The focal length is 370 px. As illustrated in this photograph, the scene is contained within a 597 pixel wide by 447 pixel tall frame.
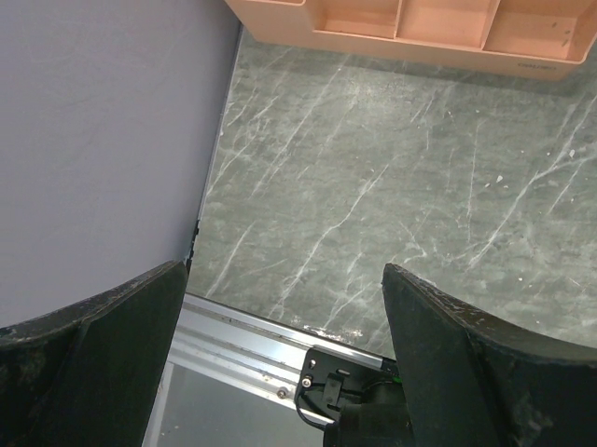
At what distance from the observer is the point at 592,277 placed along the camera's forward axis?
34.4 centimetres

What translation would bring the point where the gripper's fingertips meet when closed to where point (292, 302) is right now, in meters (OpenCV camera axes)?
(-0.007, 0.069, 0.268)

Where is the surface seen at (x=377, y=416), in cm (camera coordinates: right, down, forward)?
(6.1, 14.6, 27.6)

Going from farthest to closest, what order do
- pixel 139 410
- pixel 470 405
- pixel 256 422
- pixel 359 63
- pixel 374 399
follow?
1. pixel 256 422
2. pixel 359 63
3. pixel 374 399
4. pixel 139 410
5. pixel 470 405

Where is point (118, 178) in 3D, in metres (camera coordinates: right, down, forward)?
(-0.163, -0.044, 0.332)

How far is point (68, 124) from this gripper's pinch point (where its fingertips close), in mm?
230

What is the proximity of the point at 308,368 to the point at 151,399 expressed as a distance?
0.314 meters

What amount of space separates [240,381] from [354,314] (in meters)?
0.161

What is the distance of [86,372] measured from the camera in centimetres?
7.9

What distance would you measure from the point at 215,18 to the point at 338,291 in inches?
13.10

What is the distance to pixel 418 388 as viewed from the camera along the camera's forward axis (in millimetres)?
108

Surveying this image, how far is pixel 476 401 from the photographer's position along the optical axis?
0.245 feet

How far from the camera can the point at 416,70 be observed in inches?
15.06

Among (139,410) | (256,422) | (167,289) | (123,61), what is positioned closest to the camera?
(139,410)

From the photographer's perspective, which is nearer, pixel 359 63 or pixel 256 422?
pixel 359 63

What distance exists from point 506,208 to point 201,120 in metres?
0.345

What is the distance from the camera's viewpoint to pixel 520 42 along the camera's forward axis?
356 mm

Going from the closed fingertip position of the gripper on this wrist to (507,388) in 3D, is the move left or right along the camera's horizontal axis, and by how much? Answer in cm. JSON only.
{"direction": "right", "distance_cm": 3.6}

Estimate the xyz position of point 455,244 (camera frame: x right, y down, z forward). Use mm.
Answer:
(163, 19, 374)

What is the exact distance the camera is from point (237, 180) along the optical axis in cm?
43.4

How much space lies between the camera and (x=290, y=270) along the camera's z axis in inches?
16.45

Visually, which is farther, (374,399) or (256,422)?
(256,422)

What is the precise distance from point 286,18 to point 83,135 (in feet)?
0.709

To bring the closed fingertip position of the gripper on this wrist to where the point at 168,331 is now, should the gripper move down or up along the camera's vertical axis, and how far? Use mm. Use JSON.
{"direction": "down", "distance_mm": 19}

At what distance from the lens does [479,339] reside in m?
0.075

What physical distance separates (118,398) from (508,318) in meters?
0.375

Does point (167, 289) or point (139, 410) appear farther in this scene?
point (167, 289)
